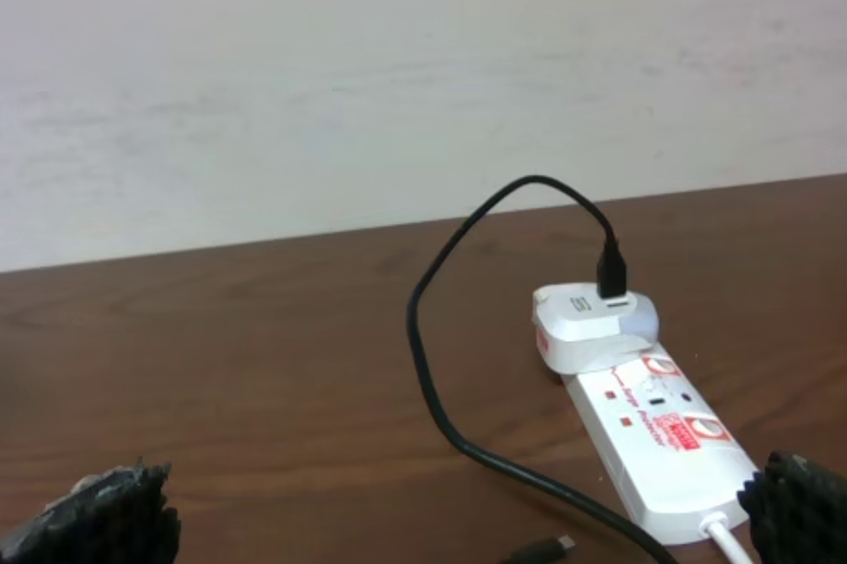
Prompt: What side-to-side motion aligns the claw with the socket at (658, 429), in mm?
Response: Should be 109 millimeters right.

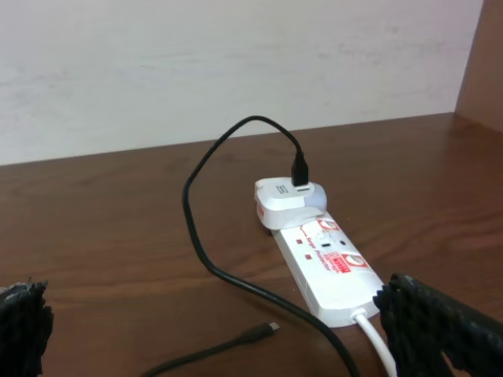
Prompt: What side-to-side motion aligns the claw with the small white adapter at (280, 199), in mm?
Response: Should be 75 millimeters right.

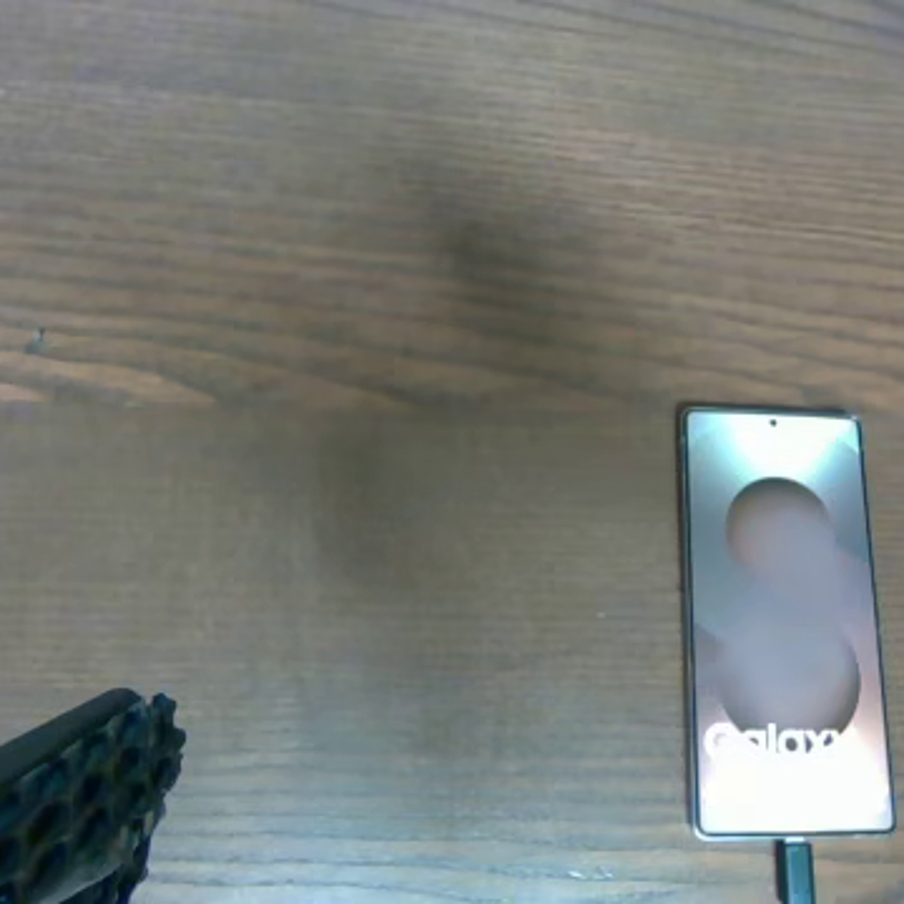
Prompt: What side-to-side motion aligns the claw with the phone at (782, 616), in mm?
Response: Should be 86 millimeters right.

